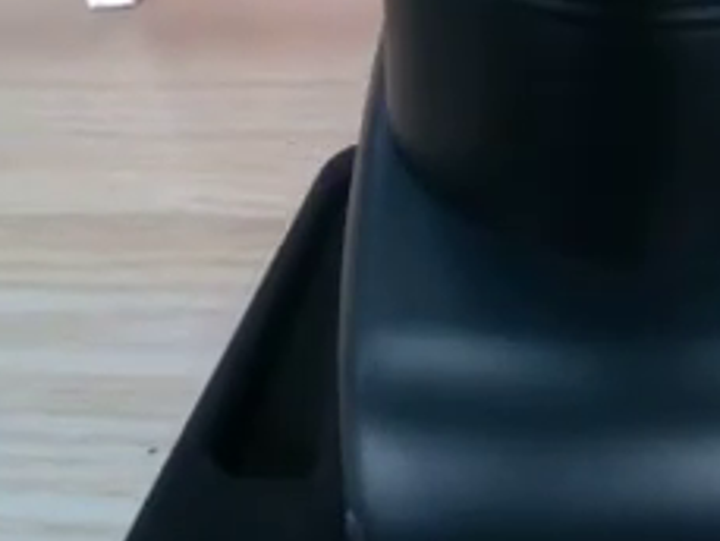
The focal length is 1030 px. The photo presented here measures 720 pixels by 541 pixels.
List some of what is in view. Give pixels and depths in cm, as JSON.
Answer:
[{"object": "black bottle", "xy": [617, 272], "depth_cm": 6.9}]

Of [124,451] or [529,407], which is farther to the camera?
[124,451]

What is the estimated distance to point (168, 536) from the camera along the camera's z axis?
7.8 cm

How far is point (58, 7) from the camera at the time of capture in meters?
0.391

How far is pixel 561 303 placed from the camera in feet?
0.223

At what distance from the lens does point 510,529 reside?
0.214 ft

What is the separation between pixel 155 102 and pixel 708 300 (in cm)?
28.4

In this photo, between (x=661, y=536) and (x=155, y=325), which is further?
(x=155, y=325)

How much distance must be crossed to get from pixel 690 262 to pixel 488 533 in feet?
0.073

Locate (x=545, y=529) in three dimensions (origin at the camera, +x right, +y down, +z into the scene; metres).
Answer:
(0.012, 0.016, 0.065)

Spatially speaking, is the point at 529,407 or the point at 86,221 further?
the point at 86,221

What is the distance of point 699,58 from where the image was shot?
0.061 meters

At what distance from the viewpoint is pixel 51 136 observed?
0.324 metres

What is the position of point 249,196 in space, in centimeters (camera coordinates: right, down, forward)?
(-2.9, -2.0, 28.6)

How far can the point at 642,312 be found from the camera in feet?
0.220

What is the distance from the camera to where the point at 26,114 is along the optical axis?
0.336 metres

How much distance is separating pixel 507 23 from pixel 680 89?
0.038ft

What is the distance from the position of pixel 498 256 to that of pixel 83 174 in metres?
0.252
